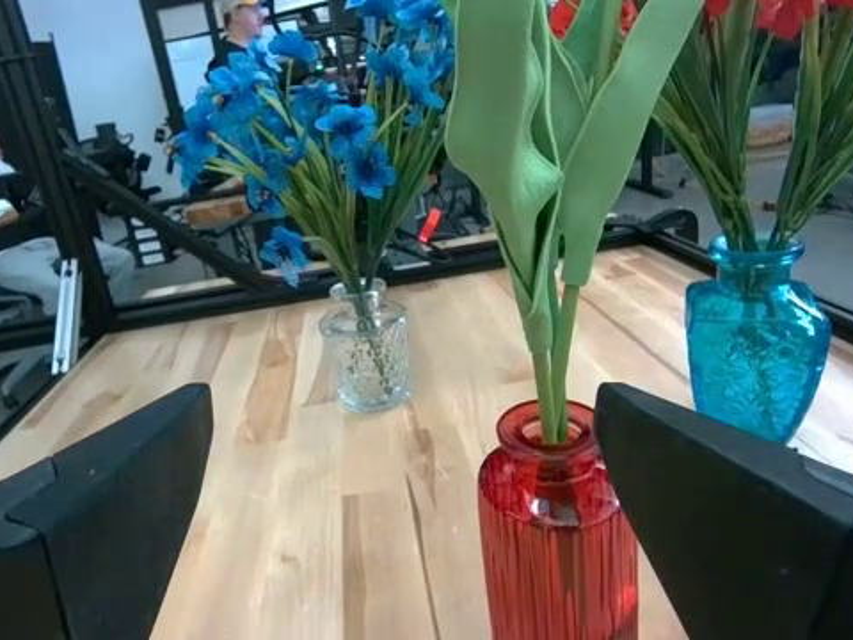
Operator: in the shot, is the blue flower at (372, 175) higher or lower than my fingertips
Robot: Higher
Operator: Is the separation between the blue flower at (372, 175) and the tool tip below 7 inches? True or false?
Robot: False
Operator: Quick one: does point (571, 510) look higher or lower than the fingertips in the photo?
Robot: Lower
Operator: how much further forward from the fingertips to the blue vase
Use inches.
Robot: Approx. 7.8 inches
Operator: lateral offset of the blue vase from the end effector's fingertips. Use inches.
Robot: Right by 8.2 inches
